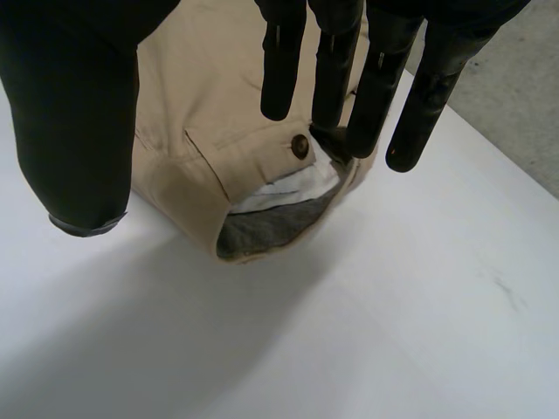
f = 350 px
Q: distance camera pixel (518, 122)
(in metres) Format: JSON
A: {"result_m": 0.580}
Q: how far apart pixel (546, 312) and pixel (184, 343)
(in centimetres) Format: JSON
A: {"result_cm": 33.9}
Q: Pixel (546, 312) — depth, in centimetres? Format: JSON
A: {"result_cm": 32.0}
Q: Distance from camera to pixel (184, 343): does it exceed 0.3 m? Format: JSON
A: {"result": false}
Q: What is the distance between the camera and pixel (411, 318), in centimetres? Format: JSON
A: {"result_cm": 23.5}
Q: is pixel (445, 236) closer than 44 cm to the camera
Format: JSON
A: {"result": true}
